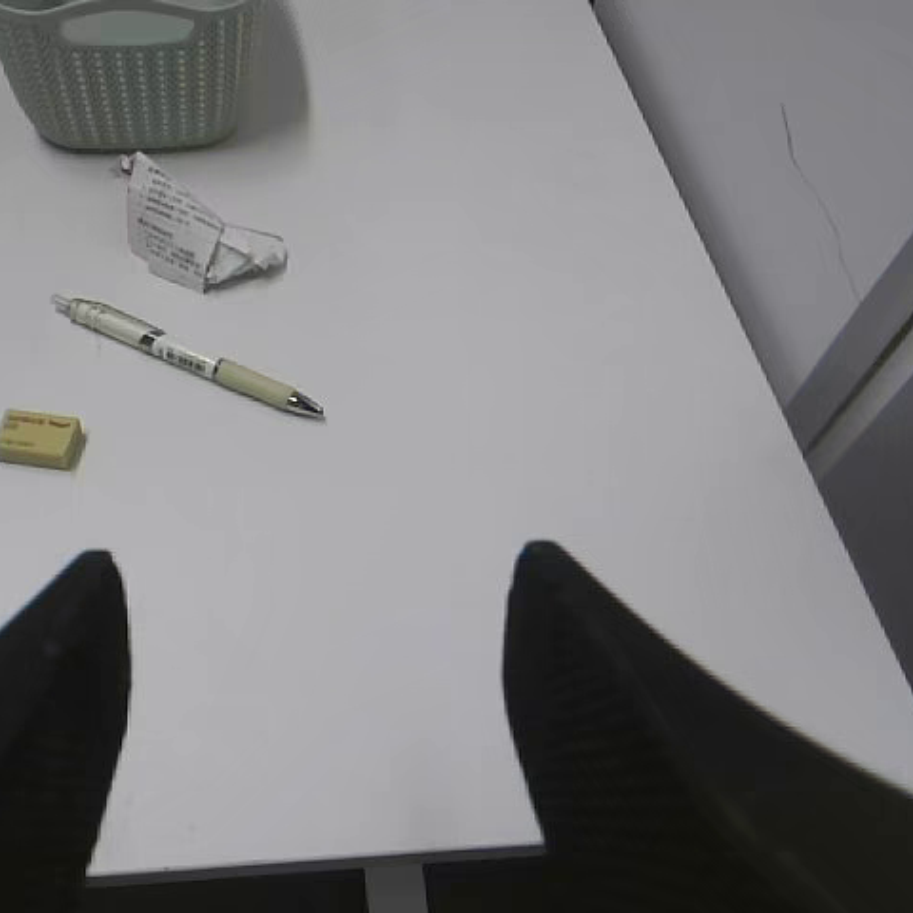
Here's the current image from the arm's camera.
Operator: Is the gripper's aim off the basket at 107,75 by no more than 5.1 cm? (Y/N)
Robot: N
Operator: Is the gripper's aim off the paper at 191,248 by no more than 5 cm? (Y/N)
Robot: N
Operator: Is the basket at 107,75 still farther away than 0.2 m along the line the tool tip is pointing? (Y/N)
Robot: Y
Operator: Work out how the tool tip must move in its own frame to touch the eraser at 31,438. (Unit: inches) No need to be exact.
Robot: Shift 5 in to the left, 4 in down and 10 in forward.
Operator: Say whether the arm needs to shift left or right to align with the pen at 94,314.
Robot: Left, that's it.
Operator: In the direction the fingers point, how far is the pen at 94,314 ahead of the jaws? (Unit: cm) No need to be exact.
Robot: Approx. 33 cm.
